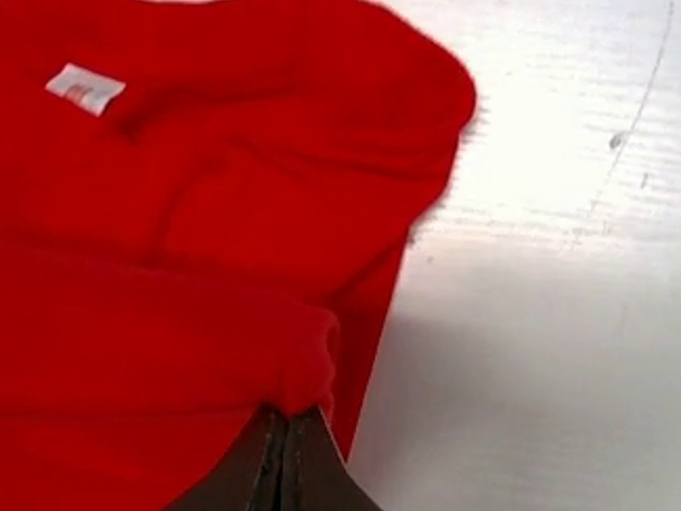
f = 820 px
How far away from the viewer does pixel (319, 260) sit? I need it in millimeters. 279
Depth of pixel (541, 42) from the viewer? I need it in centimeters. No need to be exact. 27
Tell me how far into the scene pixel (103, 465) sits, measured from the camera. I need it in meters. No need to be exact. 0.28
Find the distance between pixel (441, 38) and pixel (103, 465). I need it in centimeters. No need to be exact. 18
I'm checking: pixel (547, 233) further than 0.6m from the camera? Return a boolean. false
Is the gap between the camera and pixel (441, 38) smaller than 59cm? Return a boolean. true
